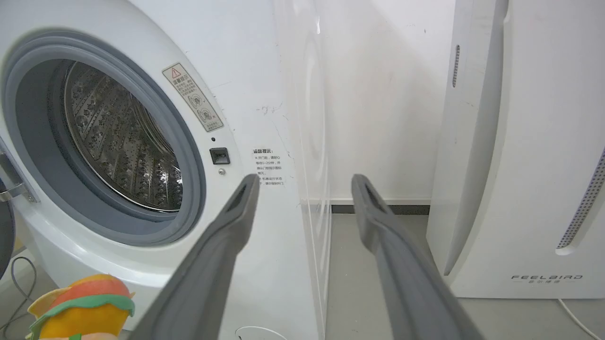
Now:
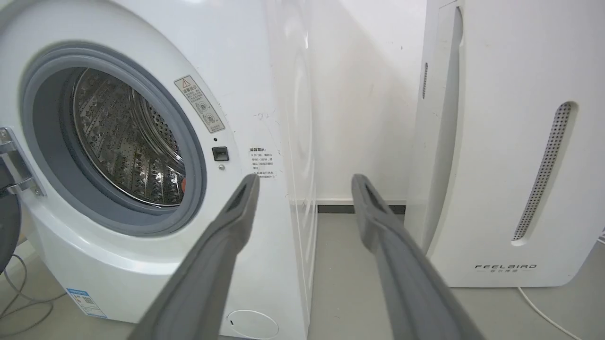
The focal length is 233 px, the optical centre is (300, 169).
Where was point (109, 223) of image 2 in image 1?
[106, 231]
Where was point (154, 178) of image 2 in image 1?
[159, 179]
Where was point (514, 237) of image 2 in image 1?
[559, 245]
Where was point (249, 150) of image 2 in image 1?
[253, 152]
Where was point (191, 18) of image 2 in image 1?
out of view
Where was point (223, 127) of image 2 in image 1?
[221, 125]
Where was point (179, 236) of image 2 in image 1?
[180, 246]
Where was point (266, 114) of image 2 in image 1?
[272, 108]
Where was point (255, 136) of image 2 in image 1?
[259, 135]
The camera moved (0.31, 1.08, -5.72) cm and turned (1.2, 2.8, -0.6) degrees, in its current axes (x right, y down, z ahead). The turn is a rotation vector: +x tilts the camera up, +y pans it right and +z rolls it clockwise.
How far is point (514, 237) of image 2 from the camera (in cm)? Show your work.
Same point in image 1: (559, 245)
Lens distortion: too large to triangulate
Estimated depth: about 51.5 cm
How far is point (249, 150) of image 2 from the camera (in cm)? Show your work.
Same point in image 1: (253, 152)
Lens distortion: small
Without the rotation = (253, 152) rotated by (-1.2, -2.8, 0.6) degrees = (241, 156)
Shift in x = 241 - 249 = -8 px, too small to triangulate
Estimated depth: about 31.6 cm
